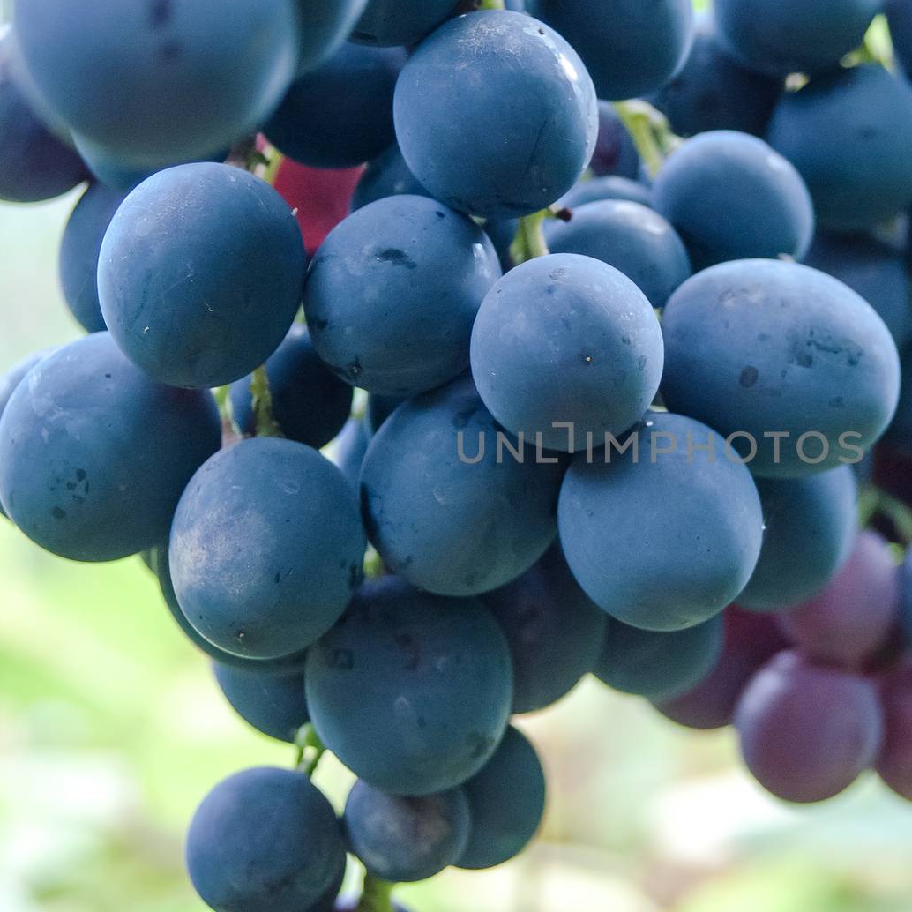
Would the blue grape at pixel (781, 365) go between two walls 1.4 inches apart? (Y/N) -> Y
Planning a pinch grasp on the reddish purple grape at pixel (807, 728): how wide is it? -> 0.6 inches
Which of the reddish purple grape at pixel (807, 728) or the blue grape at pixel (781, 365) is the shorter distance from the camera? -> The blue grape
